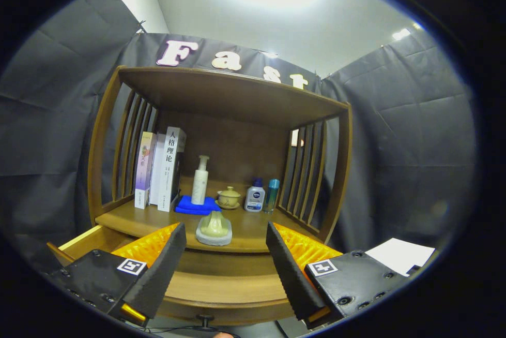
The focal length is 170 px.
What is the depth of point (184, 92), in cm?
40.3
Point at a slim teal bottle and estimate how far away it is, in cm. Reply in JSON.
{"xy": [274, 184], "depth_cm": 55.5}
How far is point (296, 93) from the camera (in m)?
0.323
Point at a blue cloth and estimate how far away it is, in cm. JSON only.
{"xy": [186, 207], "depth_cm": 45.6}
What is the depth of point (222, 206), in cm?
54.2
